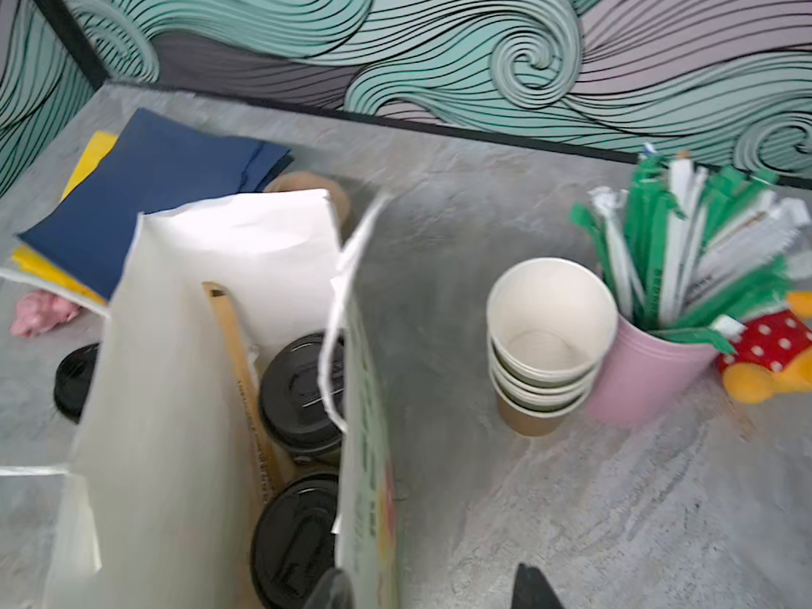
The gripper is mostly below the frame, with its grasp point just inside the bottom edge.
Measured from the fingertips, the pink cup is 12.9 in away.
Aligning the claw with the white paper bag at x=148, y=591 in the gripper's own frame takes 5.4 in left and 5.4 in down.
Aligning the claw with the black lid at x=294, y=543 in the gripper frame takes 3.1 in left and 6.6 in down.
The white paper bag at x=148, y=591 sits 8.5 in from the gripper's fingertips.
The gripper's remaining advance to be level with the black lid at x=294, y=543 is 5.9 in.
